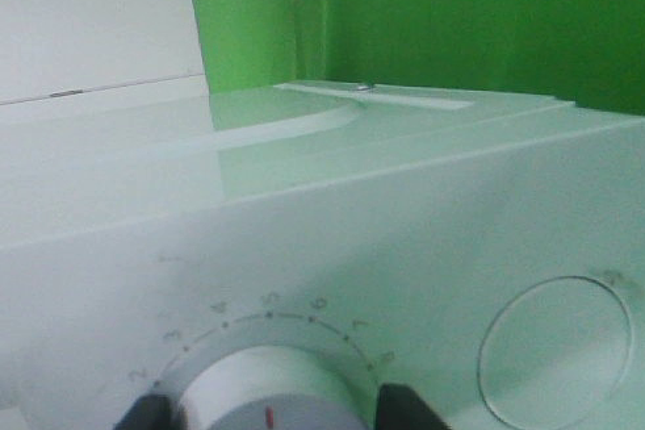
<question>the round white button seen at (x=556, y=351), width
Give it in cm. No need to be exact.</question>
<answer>3 cm</answer>
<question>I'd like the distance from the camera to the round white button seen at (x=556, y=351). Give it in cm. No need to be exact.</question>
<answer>14 cm</answer>
